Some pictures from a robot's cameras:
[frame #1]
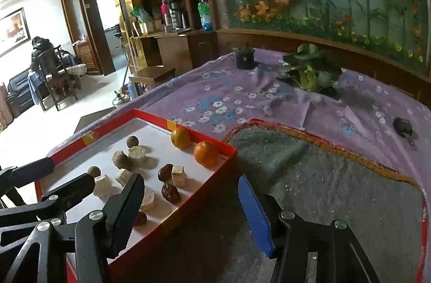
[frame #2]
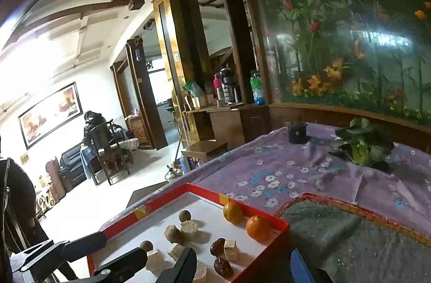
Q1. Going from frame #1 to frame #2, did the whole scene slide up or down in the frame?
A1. down

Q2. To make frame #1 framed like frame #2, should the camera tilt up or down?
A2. up

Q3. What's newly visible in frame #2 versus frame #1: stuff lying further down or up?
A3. up

